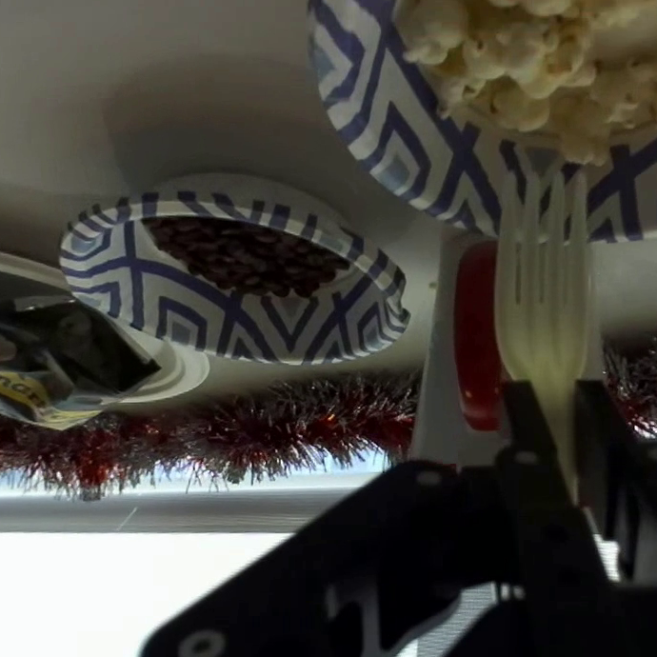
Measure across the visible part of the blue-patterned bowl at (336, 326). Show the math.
True size ≈ 13.2 cm
Edge pixels: (66, 233), (400, 299)
Size in pixels = √((400 - 66)² + (299 - 233)²) = 340 px
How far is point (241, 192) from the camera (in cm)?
25.2
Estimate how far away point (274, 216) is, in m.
0.248
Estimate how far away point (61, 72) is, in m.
0.242
